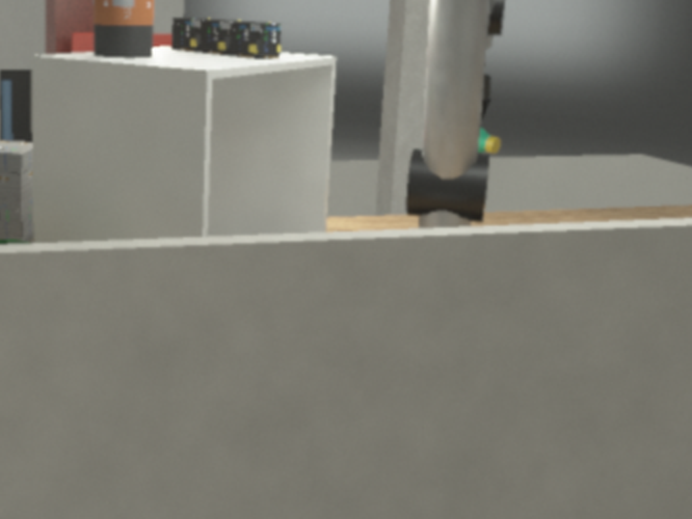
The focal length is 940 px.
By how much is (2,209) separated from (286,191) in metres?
0.404

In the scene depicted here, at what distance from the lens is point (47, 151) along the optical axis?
1113mm

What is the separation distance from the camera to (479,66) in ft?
4.254

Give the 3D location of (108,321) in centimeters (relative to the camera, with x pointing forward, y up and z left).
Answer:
(63.3, -4.3, 16.3)

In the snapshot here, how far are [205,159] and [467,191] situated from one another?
1.585 ft

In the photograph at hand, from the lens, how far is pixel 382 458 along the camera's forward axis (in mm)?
750

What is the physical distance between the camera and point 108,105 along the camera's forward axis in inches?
41.55

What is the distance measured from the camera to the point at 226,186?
1370 millimetres

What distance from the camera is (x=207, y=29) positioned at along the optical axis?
1221mm

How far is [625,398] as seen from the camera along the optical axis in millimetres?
823

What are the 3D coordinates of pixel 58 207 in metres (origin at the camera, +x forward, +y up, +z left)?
(1.125, 0.064, 0.355)

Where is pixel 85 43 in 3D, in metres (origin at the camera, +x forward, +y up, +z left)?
(2.699, 0.650, 0.776)

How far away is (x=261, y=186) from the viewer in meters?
1.344

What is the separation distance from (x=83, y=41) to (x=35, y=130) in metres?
1.703

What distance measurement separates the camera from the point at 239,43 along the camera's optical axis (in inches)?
46.47

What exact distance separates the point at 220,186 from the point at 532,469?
0.711 meters
